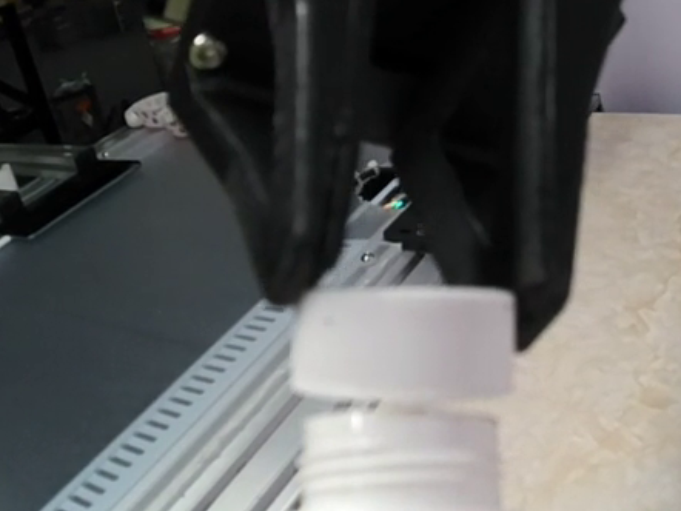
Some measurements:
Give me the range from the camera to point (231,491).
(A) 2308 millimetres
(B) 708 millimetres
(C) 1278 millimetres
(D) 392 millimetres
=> (D)
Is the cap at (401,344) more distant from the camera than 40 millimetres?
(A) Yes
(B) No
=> (A)
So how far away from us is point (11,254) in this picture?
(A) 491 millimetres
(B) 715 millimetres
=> (B)
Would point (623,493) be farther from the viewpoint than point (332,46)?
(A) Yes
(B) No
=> (A)
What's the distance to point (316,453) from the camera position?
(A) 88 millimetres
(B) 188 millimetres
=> (A)
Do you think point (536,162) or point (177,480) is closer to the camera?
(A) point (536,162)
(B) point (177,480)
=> (A)
